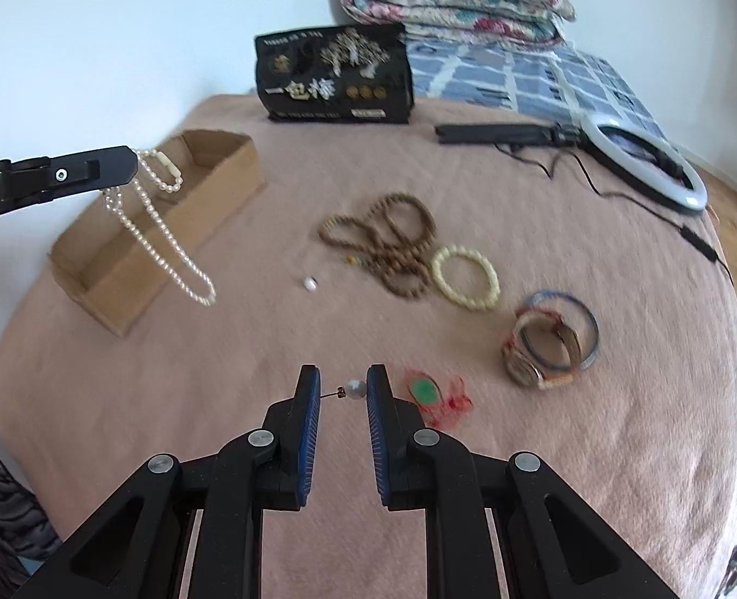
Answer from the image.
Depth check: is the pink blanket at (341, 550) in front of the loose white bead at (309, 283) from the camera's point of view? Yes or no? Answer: yes
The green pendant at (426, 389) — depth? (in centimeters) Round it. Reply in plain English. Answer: It's about 21 centimetres away.
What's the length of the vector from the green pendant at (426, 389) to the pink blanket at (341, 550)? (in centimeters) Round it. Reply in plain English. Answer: I'd say 12 centimetres.
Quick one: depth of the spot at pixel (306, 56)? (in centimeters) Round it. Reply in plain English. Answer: It's 37 centimetres away.
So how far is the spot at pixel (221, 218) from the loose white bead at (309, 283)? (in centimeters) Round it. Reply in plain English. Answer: Approximately 15 centimetres.
